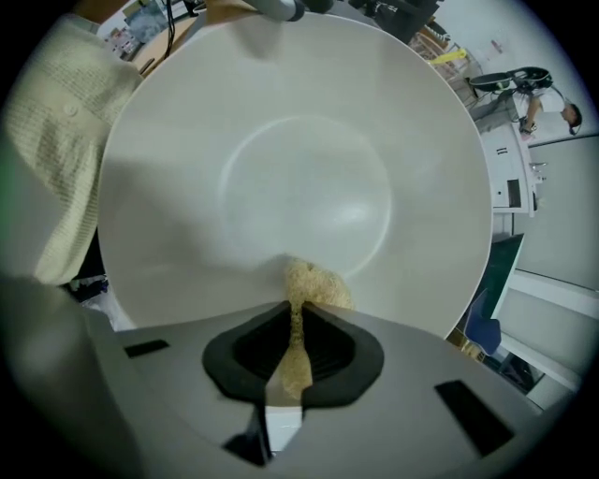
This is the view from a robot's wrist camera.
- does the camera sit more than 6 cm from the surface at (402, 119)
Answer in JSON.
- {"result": true}
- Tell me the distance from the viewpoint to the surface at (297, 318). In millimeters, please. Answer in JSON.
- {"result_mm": 97}
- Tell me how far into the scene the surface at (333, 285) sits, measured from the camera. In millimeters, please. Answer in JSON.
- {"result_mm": 114}
